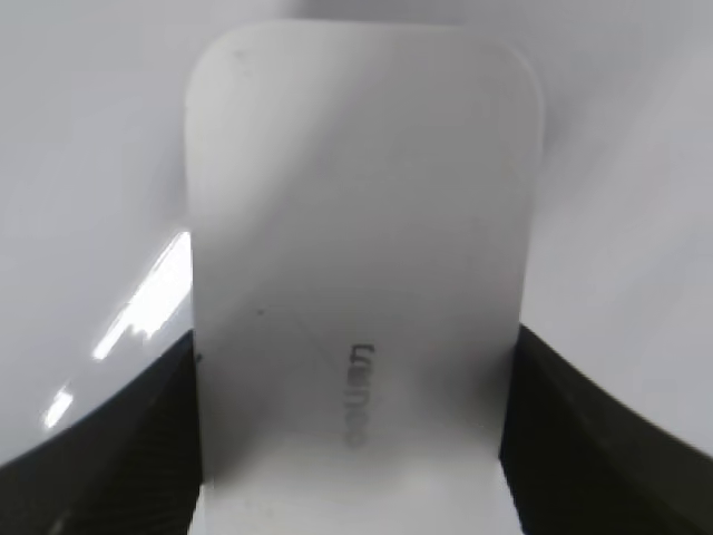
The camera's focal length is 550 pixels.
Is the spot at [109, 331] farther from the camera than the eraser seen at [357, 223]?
yes
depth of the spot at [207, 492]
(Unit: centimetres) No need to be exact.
11 cm
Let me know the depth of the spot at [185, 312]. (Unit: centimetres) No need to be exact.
21 cm
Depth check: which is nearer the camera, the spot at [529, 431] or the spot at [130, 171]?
the spot at [529, 431]
